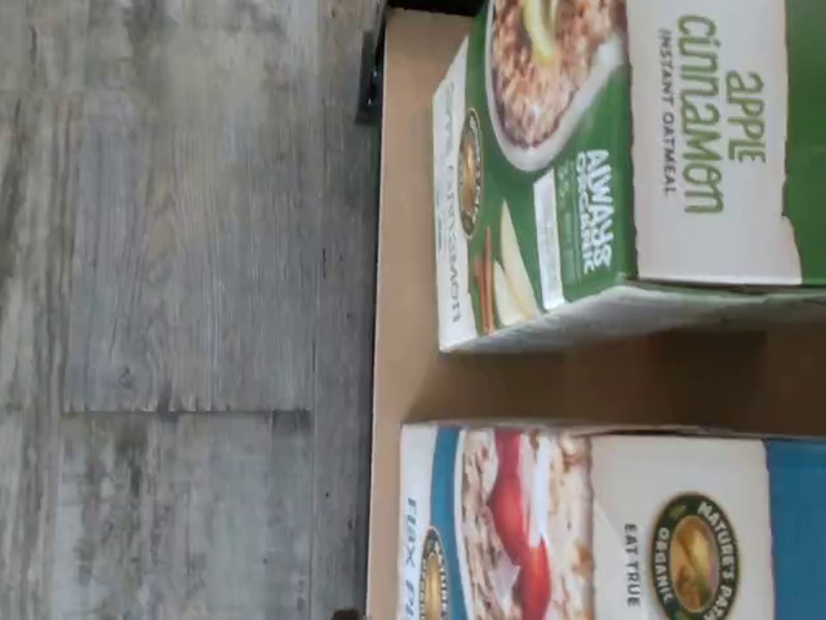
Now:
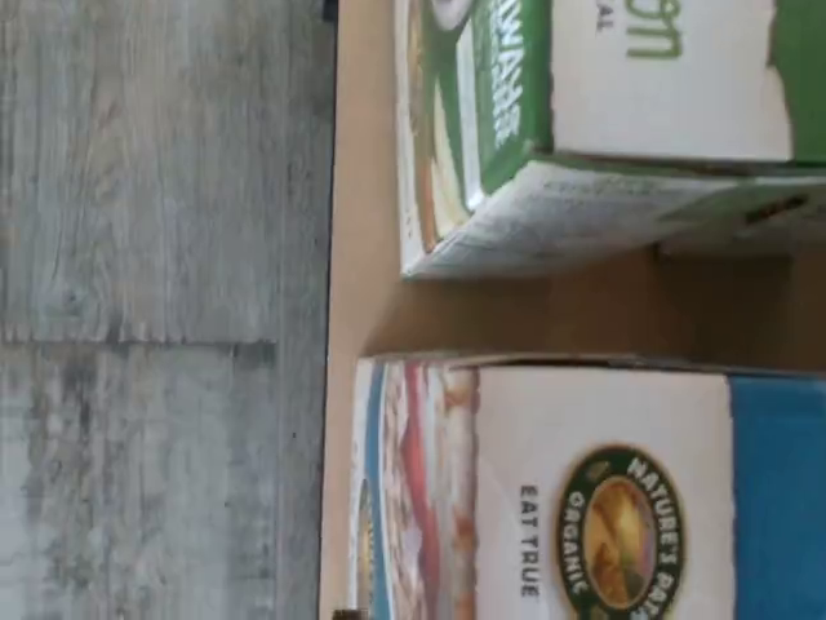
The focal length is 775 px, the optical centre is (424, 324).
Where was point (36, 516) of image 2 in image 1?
[88, 575]
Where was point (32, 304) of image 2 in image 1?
[89, 376]
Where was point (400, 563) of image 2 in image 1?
[488, 597]
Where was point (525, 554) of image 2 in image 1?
[630, 574]
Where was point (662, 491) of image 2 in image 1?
[722, 526]
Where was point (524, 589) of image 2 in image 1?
[630, 600]
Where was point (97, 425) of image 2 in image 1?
[147, 489]
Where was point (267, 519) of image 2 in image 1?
[302, 575]
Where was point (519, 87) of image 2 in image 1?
[610, 233]
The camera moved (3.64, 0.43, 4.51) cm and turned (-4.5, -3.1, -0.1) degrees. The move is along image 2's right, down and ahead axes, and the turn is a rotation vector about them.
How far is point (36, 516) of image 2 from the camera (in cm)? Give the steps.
Match in image 1: (88, 575)
Lens distortion: small
With the camera's turn undone = (88, 575) rotated by (4.5, 3.1, 0.1) degrees = (143, 504)
Parallax in x = 143 - 36 = 107 px
Pixels from centre = 143 - 424 = -281 px
Depth = (focal length * move right - pixels from centre * move ahead) / parallax = (775 * 3.64 - (-281) * 4.51) / 107 = (2821 - (-1267.31)) / 107 = 4088.31 / 107 = 38.2 cm
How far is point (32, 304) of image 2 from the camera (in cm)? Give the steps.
Match in image 1: (89, 376)
Lens distortion: small
With the camera's turn undone = (89, 376) rotated by (4.5, 3.1, 0.1) degrees = (138, 314)
Parallax in x = 138 - 32 = 106 px
Pixels from centre = 138 - 424 = -286 px
Depth = (focal length * move right - pixels from centre * move ahead) / parallax = (775 * 3.64 - (-286) * 4.51) / 106 = (2821 - (-1289.86)) / 106 = 4110.86 / 106 = 38.8 cm
